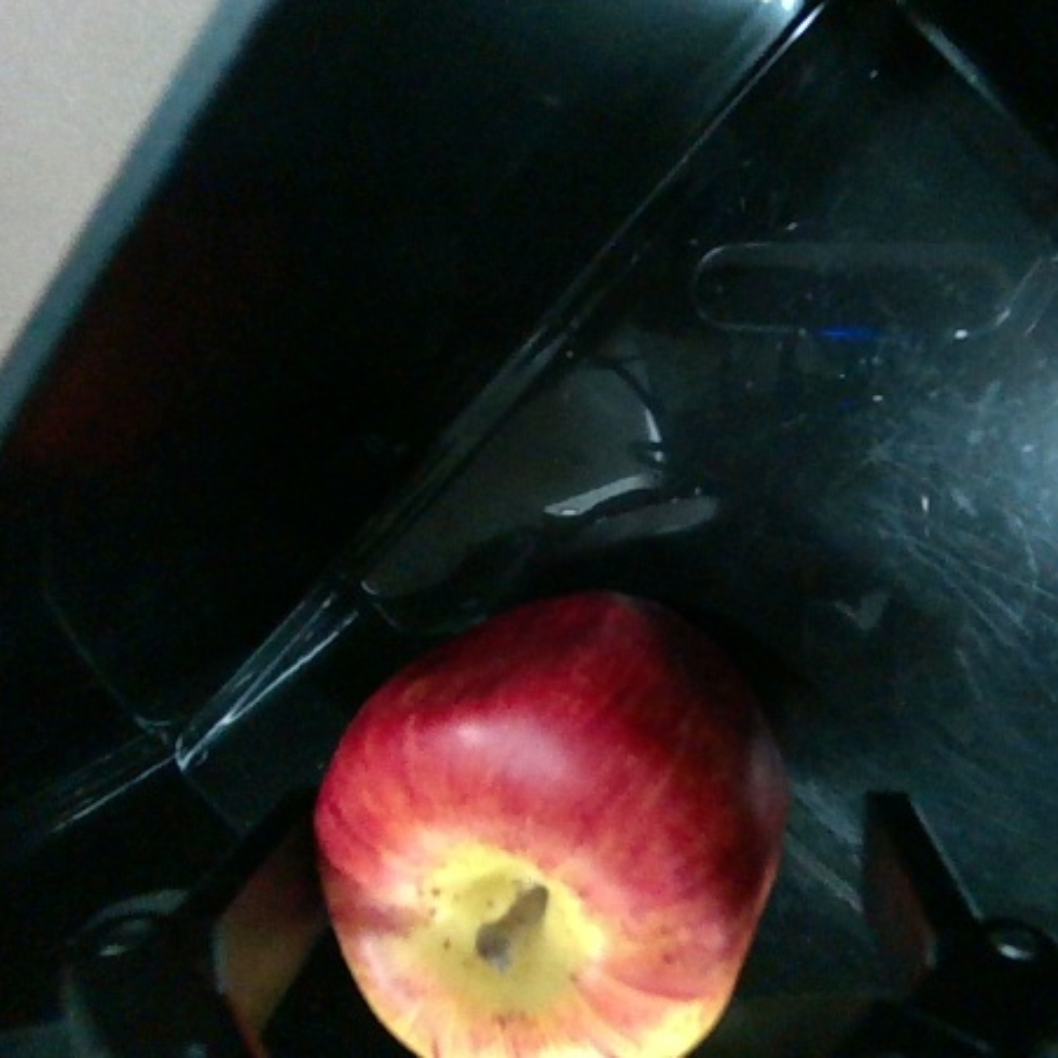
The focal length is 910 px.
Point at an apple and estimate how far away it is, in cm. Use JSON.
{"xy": [551, 811], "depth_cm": 11.6}
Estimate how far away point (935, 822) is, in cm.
17.3
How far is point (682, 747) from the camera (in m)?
0.123
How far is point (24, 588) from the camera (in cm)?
10.4
